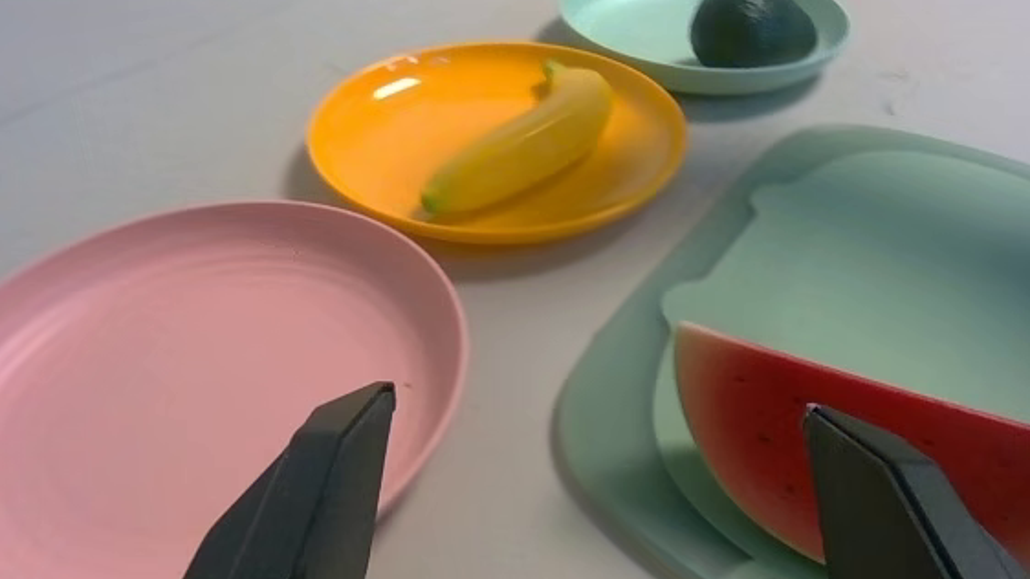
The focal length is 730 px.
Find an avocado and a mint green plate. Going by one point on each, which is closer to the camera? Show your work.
Avocado: pixel (748, 26), depth ≈ 44.6 cm
Mint green plate: pixel (631, 11), depth ≈ 53.5 cm
Comparison: 44.6 < 53.5
Answer: avocado
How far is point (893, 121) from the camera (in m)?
0.44
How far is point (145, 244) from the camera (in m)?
0.32
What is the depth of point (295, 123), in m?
0.43
